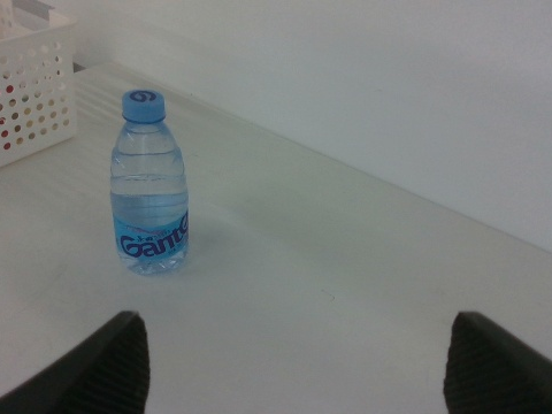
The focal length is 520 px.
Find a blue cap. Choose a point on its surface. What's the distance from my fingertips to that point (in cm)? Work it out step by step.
Where the fingertips would meet: at (302, 344), depth ≈ 11.9 cm
Blue cap: at (144, 110), depth ≈ 38.3 cm
Forward = object depth − fingertip depth = 38.3 − 11.9 = 26.4 cm
Right of the fingertips ≈ -10.2 cm
Down from the fingertips ≈ -10.1 cm
Total distance = √(forward² + right² + down²) = √(26.4² + (-10.2)² + (-10.1)²) = 30.1 cm
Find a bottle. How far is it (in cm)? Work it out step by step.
Location: (150, 199)
Edges: (110, 182), (185, 182)
Size in the image = 185 − 110 = 75 px
Physical size ≈ 5.9 cm
Distance = focal length × physical size / size in the image = 520 × 5.9 / 75 = 40.9 cm
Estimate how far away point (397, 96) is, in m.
0.591
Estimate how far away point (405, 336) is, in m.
0.450
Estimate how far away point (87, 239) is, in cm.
50.8
